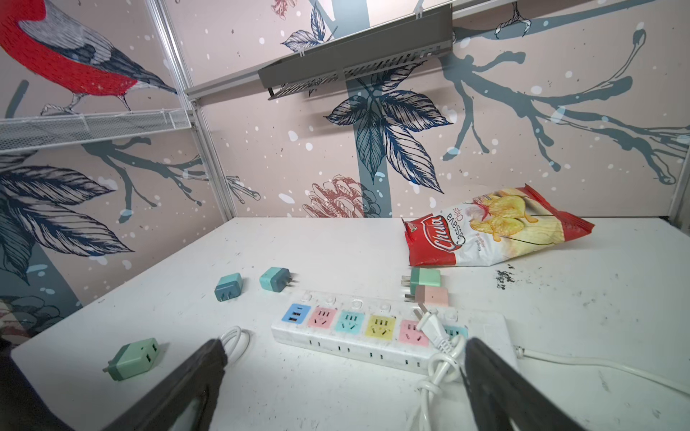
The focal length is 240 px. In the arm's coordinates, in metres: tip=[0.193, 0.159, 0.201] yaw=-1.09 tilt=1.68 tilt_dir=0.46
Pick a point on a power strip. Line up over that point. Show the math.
Power strip: at (360, 328)
Spot straight below the gripper: below the image
Gap right in the image: about -0.003 m
Gap up in the image: about 0.173 m
Image right, in the arm's axes = (cos(yaw), sin(yaw)) = (cos(-1.09), sin(-1.09)) = (0.462, -0.887)
Image up, in the arm's axes = (-sin(yaw), cos(yaw)) = (0.887, 0.462)
Move = gap right * image right + gap up * image up = -0.003 * (0.462, -0.887) + 0.173 * (0.887, 0.462) = (0.152, 0.083) m
Goal = tip + move = (0.193, 0.159) + (0.152, 0.083) = (0.345, 0.242) m
Length of the move = sqrt(0.152^2 + 0.083^2) = 0.173 m
Lined up already (within 0.02 m)? 0.173 >= 0.02, so no
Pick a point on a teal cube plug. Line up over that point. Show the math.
Teal cube plug: at (133, 361)
Spot straight below the gripper: below the image
Gap right in the image: about -0.329 m
Gap up in the image: about 0.182 m
Image right, in the arm's axes = (cos(yaw), sin(yaw)) = (cos(-1.09), sin(-1.09)) = (0.462, -0.887)
Image up, in the arm's axes = (-sin(yaw), cos(yaw)) = (0.887, 0.462)
Move = gap right * image right + gap up * image up = -0.329 * (0.462, -0.887) + 0.182 * (0.887, 0.462) = (0.009, 0.376) m
Goal = tip + move = (0.193, 0.159) + (0.009, 0.376) = (0.202, 0.535) m
Length of the move = sqrt(0.009^2 + 0.376^2) = 0.376 m
Lined up already (within 0.02 m)? 0.376 >= 0.02, so no
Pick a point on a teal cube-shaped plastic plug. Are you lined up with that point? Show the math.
Teal cube-shaped plastic plug: at (228, 289)
Spot straight below the gripper: below the image
Gap right in the image: about -0.249 m
Gap up in the image: about 0.315 m
Image right, in the arm's axes = (cos(yaw), sin(yaw)) = (cos(-1.09), sin(-1.09)) = (0.462, -0.887)
Image up, in the arm's axes = (-sin(yaw), cos(yaw)) = (0.887, 0.462)
Move = gap right * image right + gap up * image up = -0.249 * (0.462, -0.887) + 0.315 * (0.887, 0.462) = (0.164, 0.366) m
Goal = tip + move = (0.193, 0.159) + (0.164, 0.366) = (0.357, 0.525) m
Length of the move = sqrt(0.164^2 + 0.366^2) = 0.401 m
Lined up (within 0.02 m)? 0.401 >= 0.02, so no
